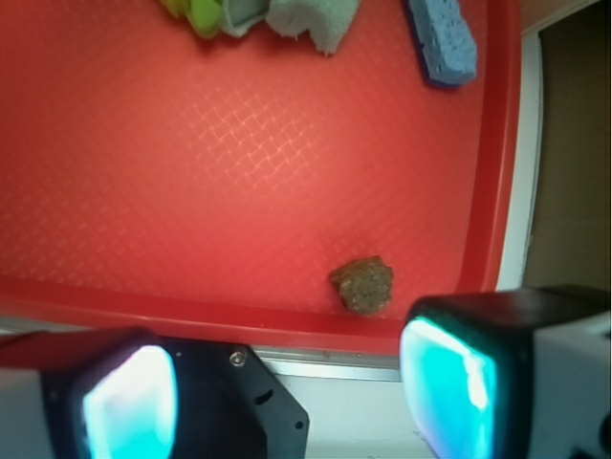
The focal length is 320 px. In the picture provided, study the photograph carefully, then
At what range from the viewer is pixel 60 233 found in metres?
0.177

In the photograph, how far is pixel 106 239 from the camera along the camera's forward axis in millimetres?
181

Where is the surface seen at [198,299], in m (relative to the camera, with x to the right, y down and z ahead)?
(-0.056, 0.040, 0.190)

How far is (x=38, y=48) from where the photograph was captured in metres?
0.168

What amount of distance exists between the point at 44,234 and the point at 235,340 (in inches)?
5.05

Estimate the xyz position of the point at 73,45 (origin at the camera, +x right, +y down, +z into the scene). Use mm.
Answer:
(-128, -111, 171)

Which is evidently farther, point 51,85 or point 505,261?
point 505,261

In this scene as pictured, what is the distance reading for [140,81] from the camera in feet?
0.585

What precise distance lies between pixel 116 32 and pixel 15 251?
143 mm

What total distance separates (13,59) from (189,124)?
0.375 ft

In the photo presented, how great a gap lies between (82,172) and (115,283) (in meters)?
0.068

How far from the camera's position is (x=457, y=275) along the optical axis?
21.0 centimetres

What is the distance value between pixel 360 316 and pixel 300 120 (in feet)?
0.425

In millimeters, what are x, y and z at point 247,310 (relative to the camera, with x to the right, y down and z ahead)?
(-26, 46, 190)

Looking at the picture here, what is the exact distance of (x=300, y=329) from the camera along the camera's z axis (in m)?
0.184

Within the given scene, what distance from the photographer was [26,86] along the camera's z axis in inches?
6.63

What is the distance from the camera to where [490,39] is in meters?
0.200

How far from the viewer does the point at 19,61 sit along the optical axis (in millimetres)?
167

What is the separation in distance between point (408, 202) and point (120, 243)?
0.179 metres
